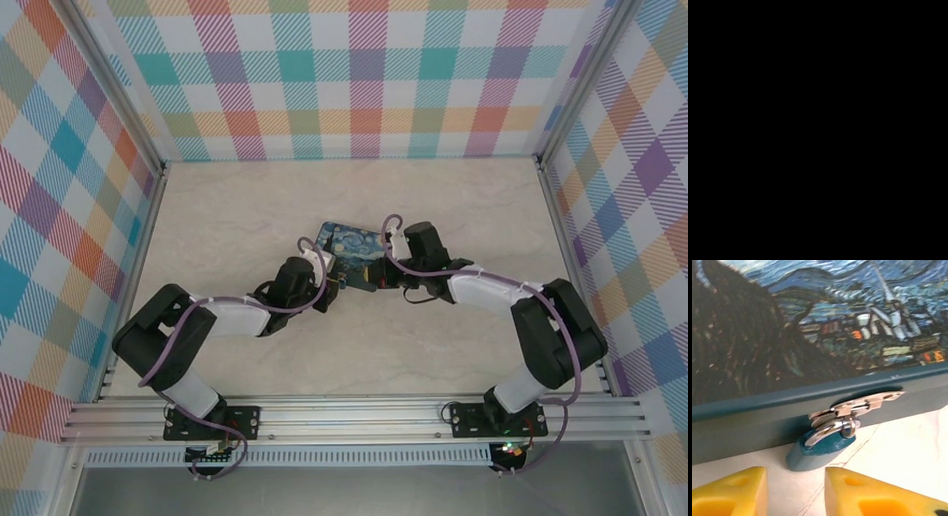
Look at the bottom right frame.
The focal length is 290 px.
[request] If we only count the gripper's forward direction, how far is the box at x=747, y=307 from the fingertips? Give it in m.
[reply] 0.006 meters.
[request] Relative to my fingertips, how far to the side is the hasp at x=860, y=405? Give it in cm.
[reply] Right 1.9 centimeters.
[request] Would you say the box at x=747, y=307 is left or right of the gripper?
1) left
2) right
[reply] 1)
